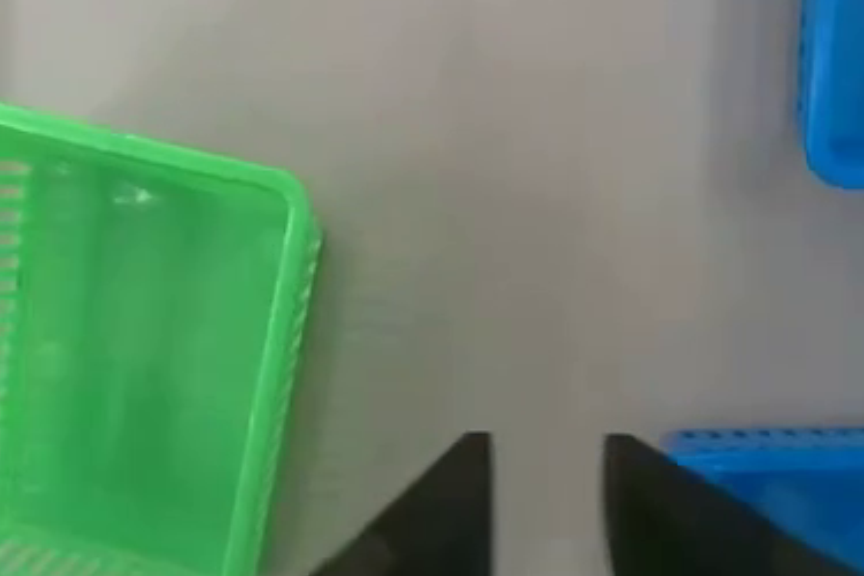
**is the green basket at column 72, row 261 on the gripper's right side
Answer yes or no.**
no

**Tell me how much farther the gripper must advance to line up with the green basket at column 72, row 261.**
13.0 cm

